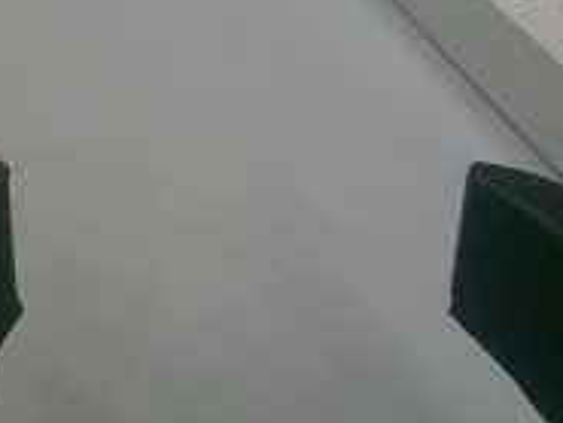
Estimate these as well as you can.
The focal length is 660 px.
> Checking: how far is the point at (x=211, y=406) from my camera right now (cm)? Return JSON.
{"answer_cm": 16.5}
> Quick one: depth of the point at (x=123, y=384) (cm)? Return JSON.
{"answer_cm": 16.1}
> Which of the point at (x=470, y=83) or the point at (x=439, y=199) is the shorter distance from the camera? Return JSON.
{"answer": "point at (x=439, y=199)"}
